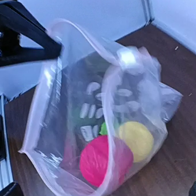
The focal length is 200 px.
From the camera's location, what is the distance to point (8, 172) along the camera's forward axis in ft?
1.743

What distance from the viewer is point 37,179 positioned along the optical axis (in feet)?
1.613

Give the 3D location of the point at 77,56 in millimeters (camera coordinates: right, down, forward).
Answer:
(-21, -42, 196)

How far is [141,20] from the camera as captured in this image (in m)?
0.800

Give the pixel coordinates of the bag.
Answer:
(89, 103)

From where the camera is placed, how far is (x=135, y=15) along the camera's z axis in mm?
774

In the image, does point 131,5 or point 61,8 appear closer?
point 61,8

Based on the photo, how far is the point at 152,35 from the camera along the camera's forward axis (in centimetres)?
70.9

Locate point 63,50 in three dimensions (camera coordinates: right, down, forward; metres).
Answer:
(-0.035, -0.048, 0.193)

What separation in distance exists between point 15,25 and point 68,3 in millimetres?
542

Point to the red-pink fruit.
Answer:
[103,159]

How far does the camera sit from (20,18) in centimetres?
16.7

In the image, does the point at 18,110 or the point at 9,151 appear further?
the point at 18,110

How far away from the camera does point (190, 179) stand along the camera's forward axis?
1.237ft

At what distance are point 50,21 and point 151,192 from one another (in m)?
0.617

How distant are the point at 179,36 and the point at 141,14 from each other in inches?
8.47

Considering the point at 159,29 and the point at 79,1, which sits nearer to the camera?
the point at 79,1

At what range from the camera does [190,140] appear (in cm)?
43.2

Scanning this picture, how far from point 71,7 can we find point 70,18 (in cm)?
4.2
